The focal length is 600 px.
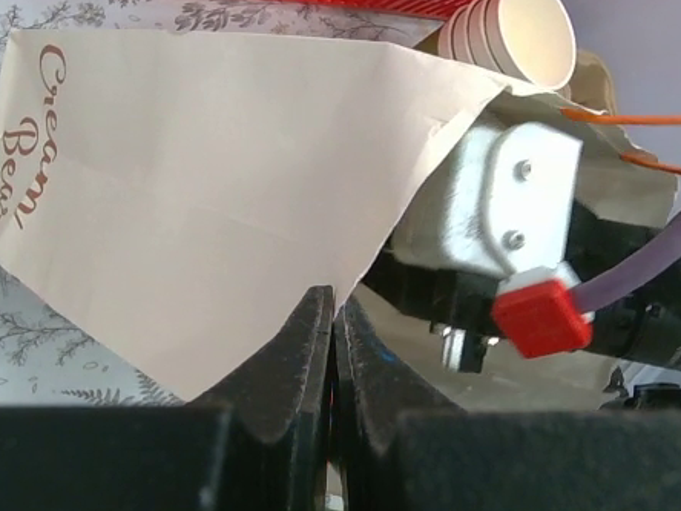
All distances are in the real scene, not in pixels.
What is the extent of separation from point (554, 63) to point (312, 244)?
36.4 centimetres

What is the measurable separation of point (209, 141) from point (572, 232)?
142 millimetres

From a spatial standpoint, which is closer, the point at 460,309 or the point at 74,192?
the point at 460,309

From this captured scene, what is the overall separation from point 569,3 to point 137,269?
0.78m

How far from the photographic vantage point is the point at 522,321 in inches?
6.37

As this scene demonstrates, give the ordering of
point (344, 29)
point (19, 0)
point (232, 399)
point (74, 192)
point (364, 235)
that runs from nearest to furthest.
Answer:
point (232, 399), point (364, 235), point (74, 192), point (19, 0), point (344, 29)

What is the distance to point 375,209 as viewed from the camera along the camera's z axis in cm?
14.1

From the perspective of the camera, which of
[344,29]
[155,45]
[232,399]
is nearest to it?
[232,399]

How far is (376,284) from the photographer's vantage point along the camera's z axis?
0.829 ft

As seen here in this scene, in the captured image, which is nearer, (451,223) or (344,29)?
(451,223)

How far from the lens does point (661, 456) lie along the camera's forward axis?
1.28 inches

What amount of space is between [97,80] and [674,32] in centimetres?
73.2

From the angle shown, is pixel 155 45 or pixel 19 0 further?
pixel 19 0

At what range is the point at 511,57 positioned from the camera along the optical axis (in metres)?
0.42

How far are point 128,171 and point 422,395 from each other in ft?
0.48

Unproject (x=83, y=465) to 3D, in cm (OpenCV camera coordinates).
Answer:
(-1.4, 1.1, 3.2)

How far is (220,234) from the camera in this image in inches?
6.69

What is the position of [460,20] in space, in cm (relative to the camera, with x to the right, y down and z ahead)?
(9.2, -17.9, 45.0)

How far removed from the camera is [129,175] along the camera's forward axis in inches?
7.69

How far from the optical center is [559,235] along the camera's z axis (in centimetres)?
17.1

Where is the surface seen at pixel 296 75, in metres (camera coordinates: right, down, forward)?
(-0.011, -0.047, 0.155)

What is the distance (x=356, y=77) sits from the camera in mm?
146

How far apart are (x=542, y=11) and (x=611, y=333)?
30.5 cm
